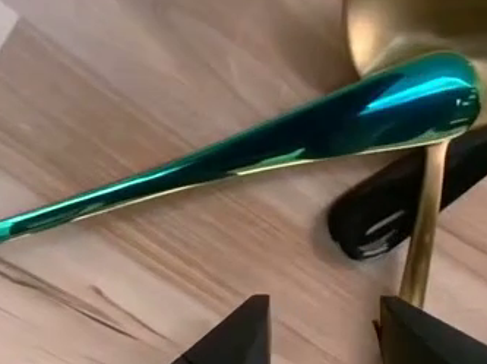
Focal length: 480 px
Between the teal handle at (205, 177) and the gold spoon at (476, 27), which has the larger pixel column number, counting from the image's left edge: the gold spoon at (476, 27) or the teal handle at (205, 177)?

the gold spoon

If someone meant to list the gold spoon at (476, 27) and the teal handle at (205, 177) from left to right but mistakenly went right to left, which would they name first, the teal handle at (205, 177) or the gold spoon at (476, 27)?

the gold spoon

